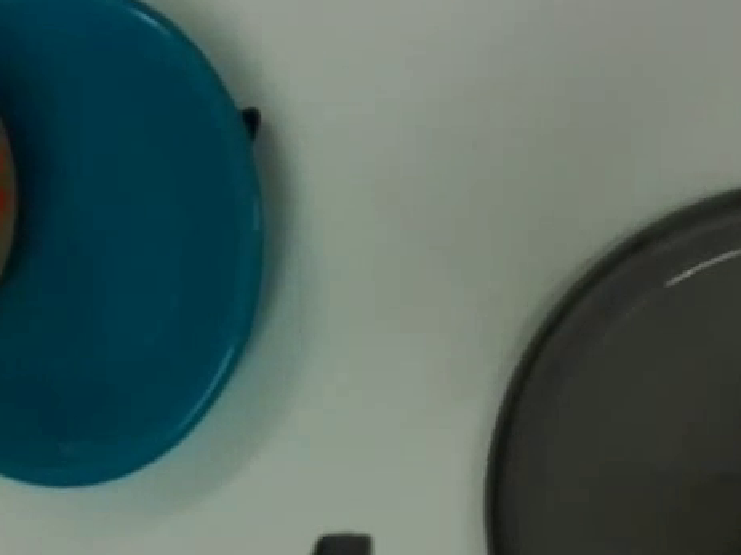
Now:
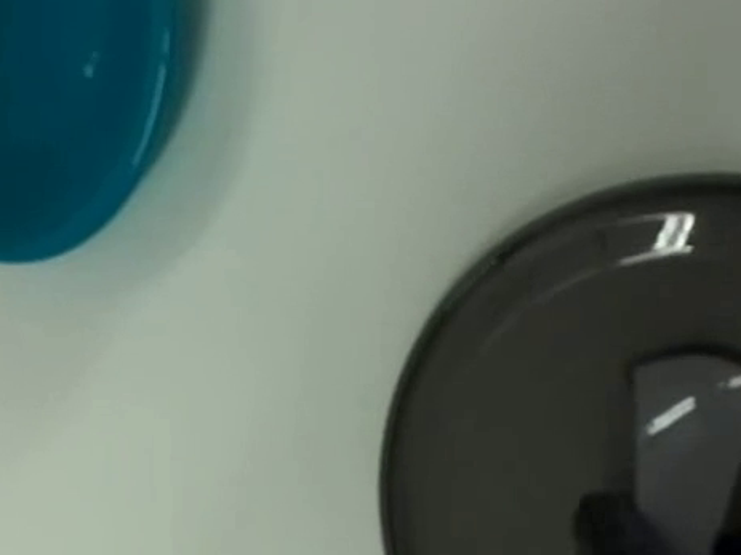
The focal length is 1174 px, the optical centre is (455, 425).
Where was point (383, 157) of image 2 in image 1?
[409, 444]
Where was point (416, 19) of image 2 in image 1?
[457, 340]
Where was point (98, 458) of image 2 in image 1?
out of view
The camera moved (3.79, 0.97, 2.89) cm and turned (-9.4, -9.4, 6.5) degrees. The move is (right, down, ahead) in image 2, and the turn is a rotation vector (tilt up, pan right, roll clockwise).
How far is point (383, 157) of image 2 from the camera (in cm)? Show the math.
In image 1: (409, 444)
Lens distortion: small
Corrected for the turn = (409, 444) rotated by (9.4, 9.4, -6.5) degrees = (594, 244)
Parallax in x = 594 - 383 = 211 px
Pixels from centre = 594 - 455 = 139 px
Depth = (focal length · move right - pixels from centre · move ahead) / parallax = (1174 · 3.79 - 139 · 2.89) / 211 = (4449.46 - 401.71) / 211 = 4047.75 / 211 = 19.2 cm
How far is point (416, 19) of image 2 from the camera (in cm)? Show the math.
In image 1: (457, 340)
Lens distortion: small
Corrected for the turn = (457, 340) rotated by (9.4, 9.4, -6.5) degrees = (633, 129)
Parallax in x = 633 - 416 = 217 px
Pixels from centre = 633 - 455 = 178 px
Depth = (focal length · move right - pixels from centre · move ahead) / parallax = (1174 · 3.79 - 178 · 2.89) / 217 = (4449.46 - 514.42) / 217 = 3935.04 / 217 = 18.1 cm
